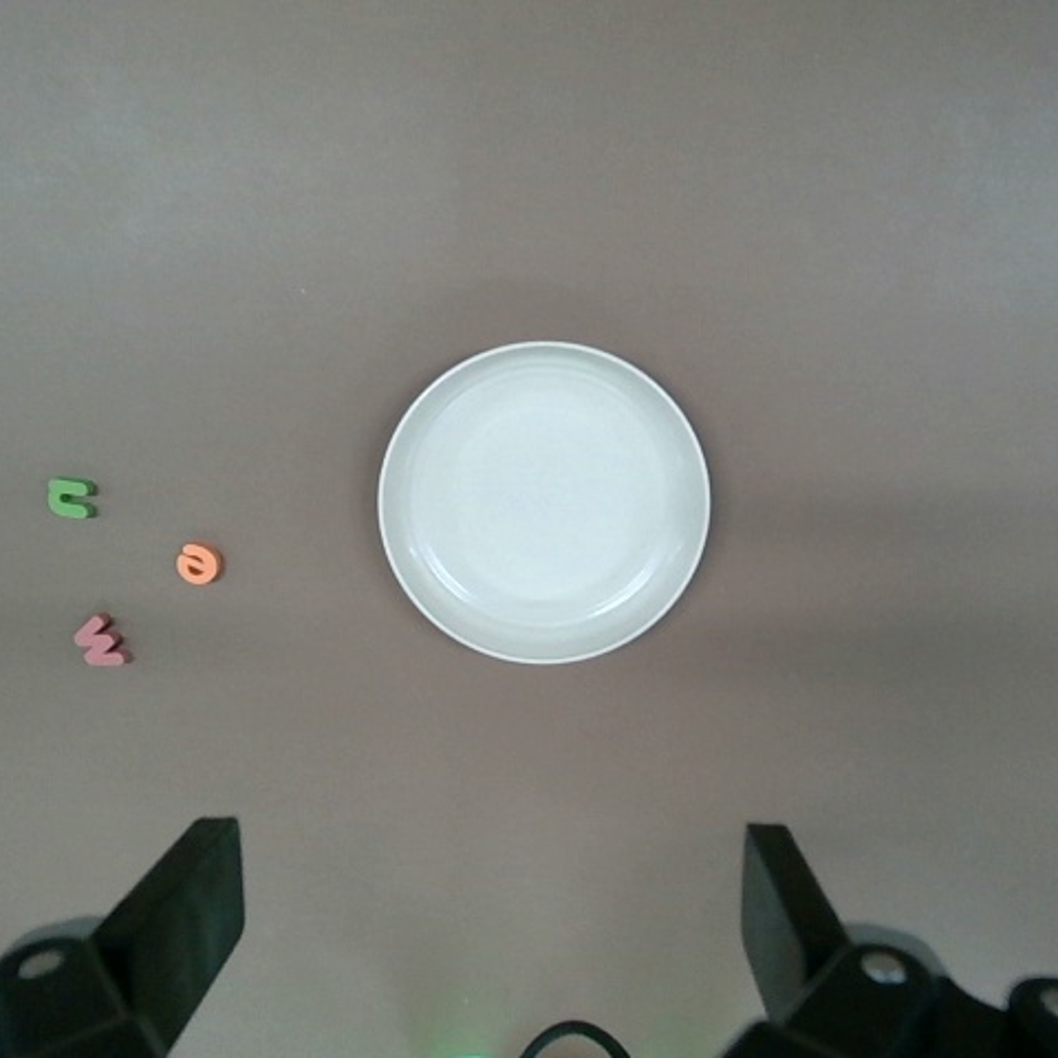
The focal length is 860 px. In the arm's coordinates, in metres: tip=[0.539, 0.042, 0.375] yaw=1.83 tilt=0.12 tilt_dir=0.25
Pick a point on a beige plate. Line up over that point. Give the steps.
Beige plate: pixel (543, 499)
Spot straight below the gripper: (533, 488)
Offset right in the picture: about 0.006 m
Offset up in the picture: about -0.008 m
Picture right, in the arm's axes = (cos(yaw), sin(yaw)) = (cos(1.83), sin(1.83)) = (-0.256, 0.967)
Picture up, in the arm's axes = (-sin(yaw), cos(yaw)) = (-0.967, -0.256)
Move = offset right * picture right + offset up * picture up = 0.006 * (-0.256, 0.967) + (-0.008) * (-0.967, -0.256) = (0.006, 0.008) m
New position = tip + move = (0.539, 0.042) + (0.006, 0.008) = (0.545, 0.050) m
Length of the move = sqrt(0.006^2 + 0.008^2) = 0.010 m
Lined up before moving (within 0.02 m)? 0.010 < 0.02, so yes
